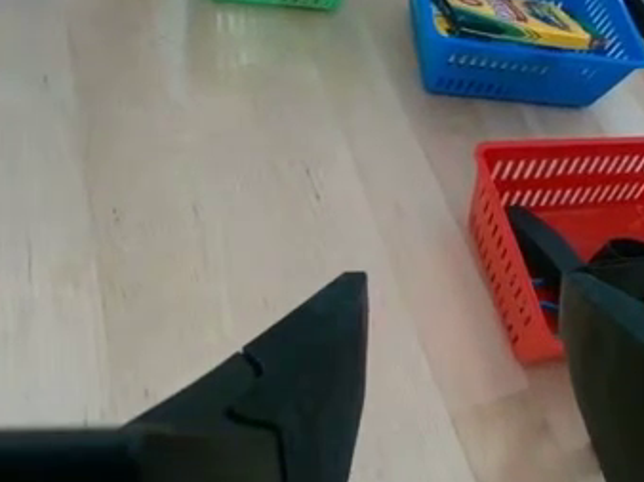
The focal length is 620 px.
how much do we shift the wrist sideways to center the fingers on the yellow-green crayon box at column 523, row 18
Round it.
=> 6 centimeters to the right or so.
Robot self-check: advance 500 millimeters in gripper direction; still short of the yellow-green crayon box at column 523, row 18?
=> no
